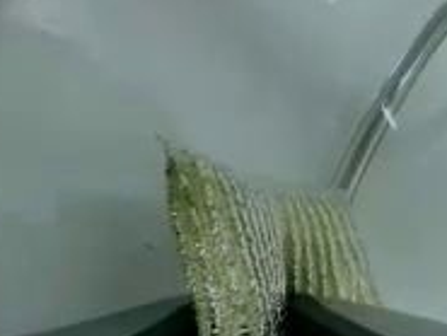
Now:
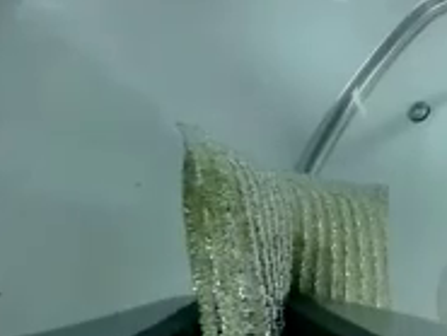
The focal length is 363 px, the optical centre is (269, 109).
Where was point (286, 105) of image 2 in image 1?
[305, 122]
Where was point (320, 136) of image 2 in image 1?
[354, 152]
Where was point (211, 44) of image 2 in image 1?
[215, 59]
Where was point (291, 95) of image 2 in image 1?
[309, 111]
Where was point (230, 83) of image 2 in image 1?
[240, 102]
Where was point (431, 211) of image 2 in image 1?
out of view
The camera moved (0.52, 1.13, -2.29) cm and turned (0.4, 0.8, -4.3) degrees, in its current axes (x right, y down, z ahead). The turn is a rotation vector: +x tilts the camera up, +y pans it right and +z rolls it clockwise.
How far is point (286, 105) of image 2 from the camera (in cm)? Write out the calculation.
In image 1: (305, 122)
Lens distortion: small
Without the rotation = (305, 122) rotated by (-0.4, -0.8, 4.3) degrees = (299, 127)
Shift in y = 127 - 105 = 22 px
Pixels from centre = 127 - 109 = 18 px
Depth = (focal length × move down - pixels from centre × move ahead) / shift = (363 × 1.13 - 18 × (-2.29)) / 22 = (410.19 - (-41.22)) / 22 = 451.41 / 22 = 20.5 cm
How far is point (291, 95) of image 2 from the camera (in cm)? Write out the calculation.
In image 1: (309, 111)
Lens distortion: small
Without the rotation = (309, 111) rotated by (-0.4, -0.8, 4.3) degrees = (304, 116)
Shift in y = 116 - 95 = 21 px
Pixels from centre = 116 - 109 = 7 px
Depth = (focal length × move down - pixels from centre × move ahead) / shift = (363 × 1.13 - 7 × (-2.29)) / 21 = (410.19 - (-16.03)) / 21 = 426.22 / 21 = 20.3 cm
